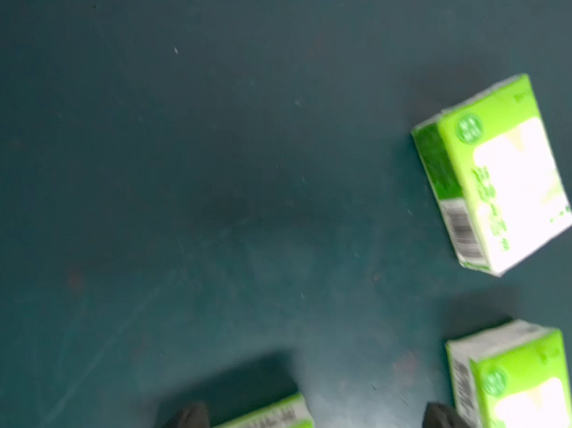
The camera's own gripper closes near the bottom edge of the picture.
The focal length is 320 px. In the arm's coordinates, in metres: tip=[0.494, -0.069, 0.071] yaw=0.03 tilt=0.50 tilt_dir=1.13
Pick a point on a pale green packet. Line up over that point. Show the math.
Pale green packet: pixel (485, 152)
Spot straight below the gripper: (290, 357)
Gap right in the image ≈ 0.083 m
Gap up in the image ≈ 0.089 m
Image right, in the arm's axes = (cos(yaw), sin(yaw)) = (cos(0.03), sin(0.03)) = (1.000, 0.030)
Image up, in the arm's axes = (-sin(yaw), cos(yaw)) = (-0.030, 1.000)
Move = gap right · image right + gap up · image up = 0.083 · (1.000, 0.030) + 0.089 · (-0.030, 1.000) = (0.080, 0.091) m
New position = tip + move = (0.494, -0.069) + (0.080, 0.091) = (0.574, 0.022) m
Length of the move = √(0.080² + 0.091²) = 0.121 m
Lined up already (within 0.02 m)? 0.121 ≥ 0.02, so no
